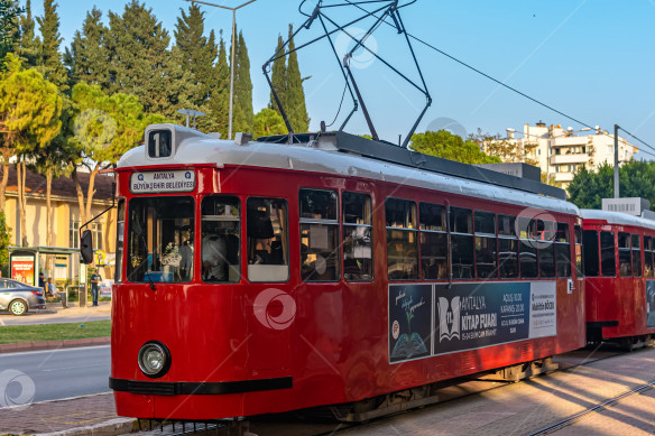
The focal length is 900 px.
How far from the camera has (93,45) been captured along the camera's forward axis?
68.4m

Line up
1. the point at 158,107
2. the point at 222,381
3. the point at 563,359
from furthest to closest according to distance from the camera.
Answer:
the point at 158,107, the point at 563,359, the point at 222,381

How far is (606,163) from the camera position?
6680 cm

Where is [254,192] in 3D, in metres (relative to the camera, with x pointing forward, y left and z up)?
(9.09, 0.74, 0.26)

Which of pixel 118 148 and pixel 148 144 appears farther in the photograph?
pixel 118 148

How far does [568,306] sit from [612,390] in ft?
9.11

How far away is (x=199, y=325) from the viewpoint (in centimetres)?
871

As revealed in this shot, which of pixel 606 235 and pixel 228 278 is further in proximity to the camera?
pixel 606 235

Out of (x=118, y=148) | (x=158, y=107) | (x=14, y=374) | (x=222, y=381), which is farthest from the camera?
(x=158, y=107)

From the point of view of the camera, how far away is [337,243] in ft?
32.1

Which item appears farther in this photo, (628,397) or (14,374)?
(14,374)

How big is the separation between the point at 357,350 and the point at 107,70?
6159 centimetres

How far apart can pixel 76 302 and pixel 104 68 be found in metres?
28.6

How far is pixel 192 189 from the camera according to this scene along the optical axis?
8949mm

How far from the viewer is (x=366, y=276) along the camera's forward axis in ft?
33.2

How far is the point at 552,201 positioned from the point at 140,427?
30.6 feet

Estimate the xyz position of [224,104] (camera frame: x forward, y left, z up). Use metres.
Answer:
(71.03, 8.05, 8.89)

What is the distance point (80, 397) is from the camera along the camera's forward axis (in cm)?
1246

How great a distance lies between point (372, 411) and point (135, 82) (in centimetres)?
6033

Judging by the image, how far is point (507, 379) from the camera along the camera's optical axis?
589 inches

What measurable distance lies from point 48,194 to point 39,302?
616 inches

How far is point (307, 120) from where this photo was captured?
2896 inches

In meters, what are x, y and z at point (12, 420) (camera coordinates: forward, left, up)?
(10.40, 3.64, -2.35)
